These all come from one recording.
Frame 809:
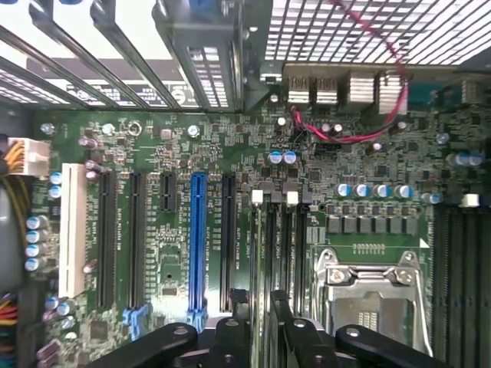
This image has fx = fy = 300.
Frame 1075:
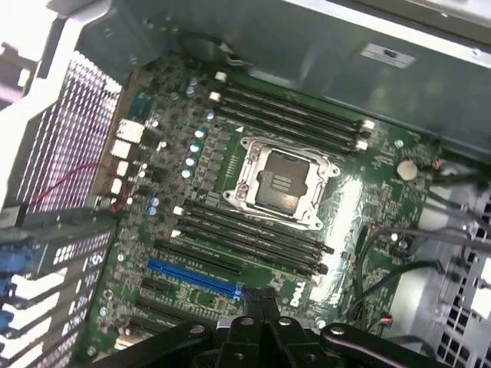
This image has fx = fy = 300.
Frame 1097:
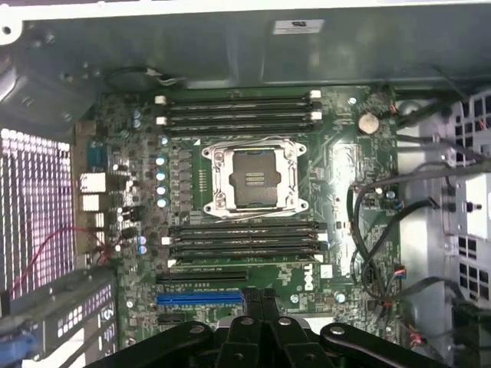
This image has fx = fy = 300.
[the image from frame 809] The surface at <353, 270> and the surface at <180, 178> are 132 millimeters apart.
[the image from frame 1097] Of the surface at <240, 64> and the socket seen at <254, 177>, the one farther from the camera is the socket seen at <254, 177>.
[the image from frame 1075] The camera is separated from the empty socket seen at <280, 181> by 299 millimeters.
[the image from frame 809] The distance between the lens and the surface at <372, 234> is 205 millimeters.
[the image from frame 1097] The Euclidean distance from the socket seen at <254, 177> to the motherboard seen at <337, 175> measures 82 millimeters.
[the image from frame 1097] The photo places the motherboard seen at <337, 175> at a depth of 300 millimeters.
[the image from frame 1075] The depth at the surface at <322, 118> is 300 millimeters.
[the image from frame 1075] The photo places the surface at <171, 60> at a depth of 304 millimeters.
